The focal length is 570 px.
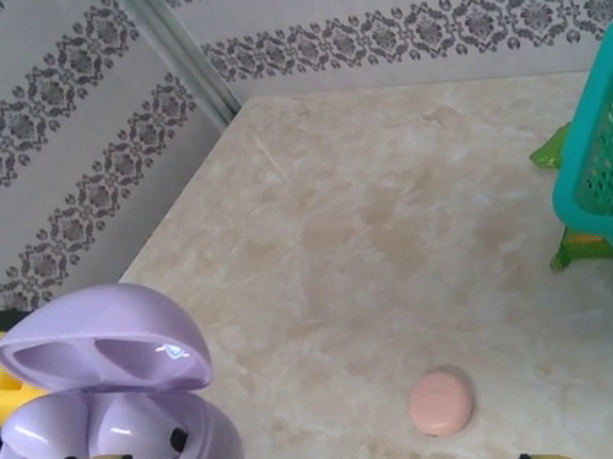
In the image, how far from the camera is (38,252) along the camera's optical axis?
75.1cm

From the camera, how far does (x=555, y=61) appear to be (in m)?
0.589

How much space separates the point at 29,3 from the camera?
72.2cm

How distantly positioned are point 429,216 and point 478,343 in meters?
0.156

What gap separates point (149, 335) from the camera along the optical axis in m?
0.101

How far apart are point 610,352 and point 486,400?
3.69 inches

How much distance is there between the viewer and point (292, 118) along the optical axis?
812 mm

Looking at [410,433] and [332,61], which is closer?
[410,433]

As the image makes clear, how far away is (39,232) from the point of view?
751mm

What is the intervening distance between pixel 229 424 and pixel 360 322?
16.38 inches

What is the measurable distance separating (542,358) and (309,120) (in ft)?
1.570

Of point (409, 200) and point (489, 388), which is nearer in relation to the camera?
point (489, 388)

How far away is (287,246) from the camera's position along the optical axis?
64.1 centimetres

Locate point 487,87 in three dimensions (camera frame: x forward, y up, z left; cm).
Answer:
(64.0, 15.8, -20.2)

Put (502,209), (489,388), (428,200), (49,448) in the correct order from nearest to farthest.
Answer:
(49,448) → (489,388) → (502,209) → (428,200)

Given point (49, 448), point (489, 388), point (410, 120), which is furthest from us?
point (410, 120)

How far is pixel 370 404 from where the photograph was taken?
0.460m

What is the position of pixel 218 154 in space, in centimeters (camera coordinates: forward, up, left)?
(85.6, 11.0, 13.0)

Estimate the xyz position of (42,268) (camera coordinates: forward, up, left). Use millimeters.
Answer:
(757, -52, 347)

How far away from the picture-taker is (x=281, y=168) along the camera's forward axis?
2.447 feet

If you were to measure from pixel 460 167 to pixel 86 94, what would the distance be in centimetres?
50.8

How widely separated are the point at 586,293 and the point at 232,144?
563mm

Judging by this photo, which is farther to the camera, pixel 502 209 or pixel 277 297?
pixel 277 297
